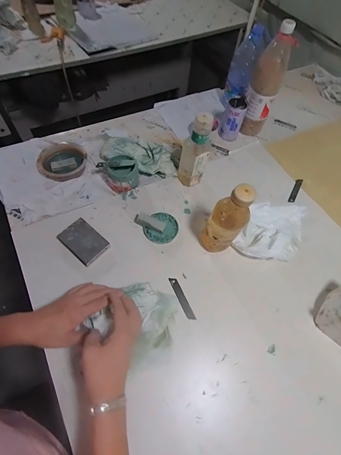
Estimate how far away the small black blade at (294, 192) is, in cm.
71.3
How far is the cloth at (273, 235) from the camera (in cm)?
61.6
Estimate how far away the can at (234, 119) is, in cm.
79.3
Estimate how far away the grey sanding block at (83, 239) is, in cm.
57.8
